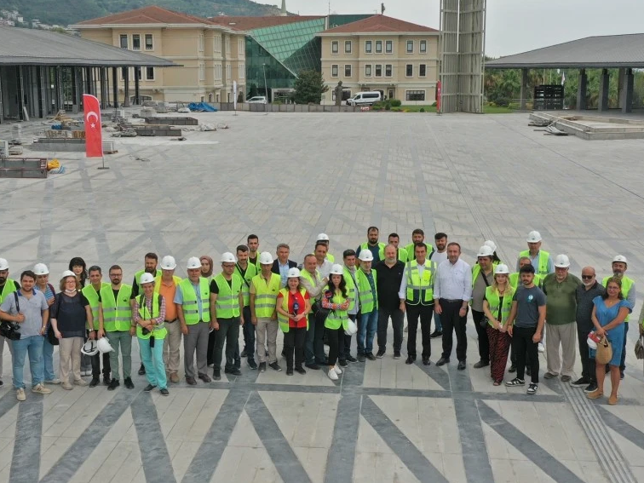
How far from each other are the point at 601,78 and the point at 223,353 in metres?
68.2

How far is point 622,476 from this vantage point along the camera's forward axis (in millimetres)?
8434

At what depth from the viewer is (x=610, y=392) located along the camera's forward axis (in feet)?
34.9

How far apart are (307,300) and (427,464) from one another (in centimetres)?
328

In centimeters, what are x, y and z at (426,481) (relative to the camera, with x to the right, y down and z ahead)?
(105, 242, 836)

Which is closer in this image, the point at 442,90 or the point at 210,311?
the point at 210,311

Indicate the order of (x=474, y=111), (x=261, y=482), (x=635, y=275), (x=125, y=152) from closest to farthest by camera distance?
(x=261, y=482), (x=635, y=275), (x=125, y=152), (x=474, y=111)

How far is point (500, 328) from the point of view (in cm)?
1070

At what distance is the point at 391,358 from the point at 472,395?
70.3 inches

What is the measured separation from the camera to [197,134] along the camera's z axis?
50.2m

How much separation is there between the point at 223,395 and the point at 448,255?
3520 mm

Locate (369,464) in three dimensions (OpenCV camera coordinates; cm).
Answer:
(50, 234, 874)

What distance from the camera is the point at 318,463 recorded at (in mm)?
8773

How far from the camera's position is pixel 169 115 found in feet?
209

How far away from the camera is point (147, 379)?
11.1 m

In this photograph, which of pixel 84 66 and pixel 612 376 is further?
pixel 84 66

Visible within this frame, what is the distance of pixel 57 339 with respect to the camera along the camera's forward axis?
10.8 m

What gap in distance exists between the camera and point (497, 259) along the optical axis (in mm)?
11510

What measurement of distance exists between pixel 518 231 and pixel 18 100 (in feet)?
146

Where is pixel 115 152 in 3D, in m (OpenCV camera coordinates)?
(-9.28, -3.97, 38.60)

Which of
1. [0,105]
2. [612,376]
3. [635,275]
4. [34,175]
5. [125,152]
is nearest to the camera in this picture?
[612,376]

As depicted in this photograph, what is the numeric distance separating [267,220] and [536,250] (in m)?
11.2
